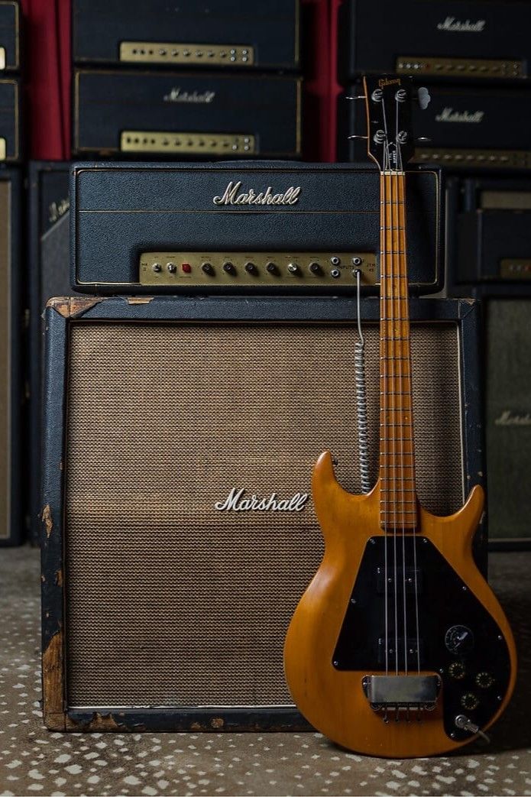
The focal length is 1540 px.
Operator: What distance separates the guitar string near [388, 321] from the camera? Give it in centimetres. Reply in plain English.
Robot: Looking through the camera, the guitar string near [388, 321] is about 264.5cm away.
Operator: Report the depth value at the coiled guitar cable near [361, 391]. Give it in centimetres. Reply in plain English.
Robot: Along the camera's viewing axis, the coiled guitar cable near [361, 391] is 267.5cm out.
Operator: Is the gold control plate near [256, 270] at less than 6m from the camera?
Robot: Yes.
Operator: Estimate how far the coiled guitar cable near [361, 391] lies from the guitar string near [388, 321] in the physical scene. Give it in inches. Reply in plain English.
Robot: Taking depth into account, the guitar string near [388, 321] and the coiled guitar cable near [361, 391] are 5.2in apart.
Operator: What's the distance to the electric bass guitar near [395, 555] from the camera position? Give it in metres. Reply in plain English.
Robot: The electric bass guitar near [395, 555] sits 2.570m from the camera.
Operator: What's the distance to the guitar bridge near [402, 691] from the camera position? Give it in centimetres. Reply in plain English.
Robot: The estimated depth of the guitar bridge near [402, 691] from the camera is 255.0cm.
